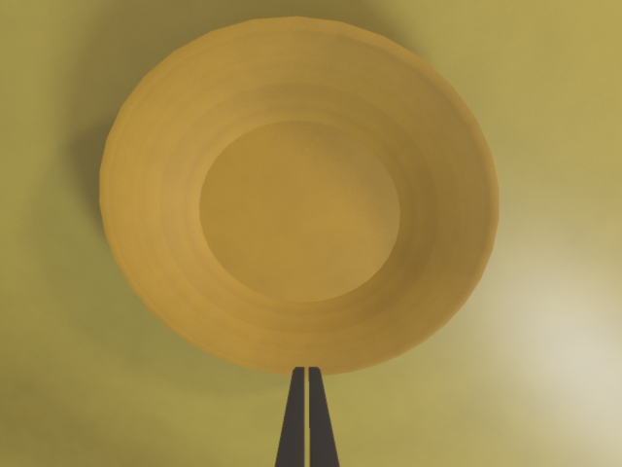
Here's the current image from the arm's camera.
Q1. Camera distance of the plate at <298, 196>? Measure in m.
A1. Looks like 0.169 meters.

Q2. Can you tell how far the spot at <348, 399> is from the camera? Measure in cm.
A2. Estimated at 24.0 centimeters.

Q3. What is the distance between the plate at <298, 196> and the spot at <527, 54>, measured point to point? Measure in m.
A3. Looks like 0.106 meters.

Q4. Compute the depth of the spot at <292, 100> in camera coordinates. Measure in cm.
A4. I'd say 14.5 centimeters.

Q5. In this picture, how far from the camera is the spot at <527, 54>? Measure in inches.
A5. Depth: 5.5 inches.

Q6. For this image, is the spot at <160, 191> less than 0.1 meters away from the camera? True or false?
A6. false

